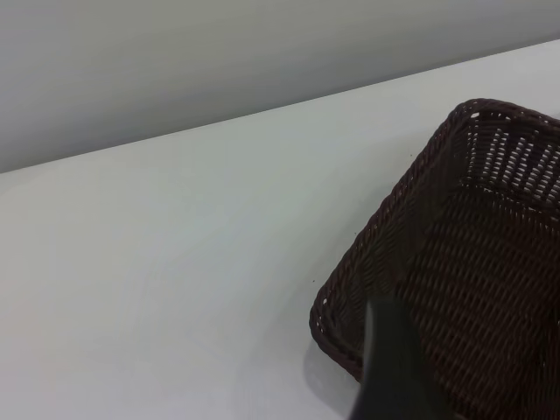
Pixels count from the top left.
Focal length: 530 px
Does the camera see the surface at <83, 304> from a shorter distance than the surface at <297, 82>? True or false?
true

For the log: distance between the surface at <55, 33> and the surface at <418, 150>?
428mm

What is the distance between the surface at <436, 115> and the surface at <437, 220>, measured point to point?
166mm

